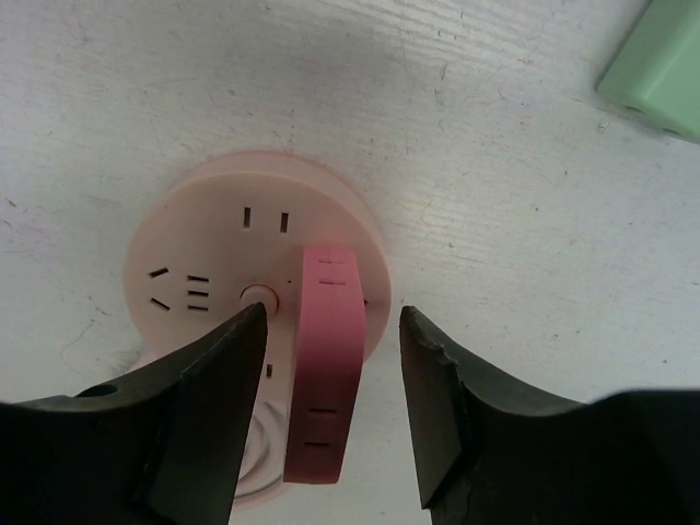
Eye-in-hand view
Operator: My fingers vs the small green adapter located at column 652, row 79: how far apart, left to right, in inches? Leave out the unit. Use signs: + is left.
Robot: -4.0
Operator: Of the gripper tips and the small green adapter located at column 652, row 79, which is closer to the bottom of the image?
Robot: the gripper tips
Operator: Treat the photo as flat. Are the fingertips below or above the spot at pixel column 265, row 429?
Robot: above
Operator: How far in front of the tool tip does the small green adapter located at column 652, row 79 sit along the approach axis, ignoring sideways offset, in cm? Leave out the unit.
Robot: 5.0
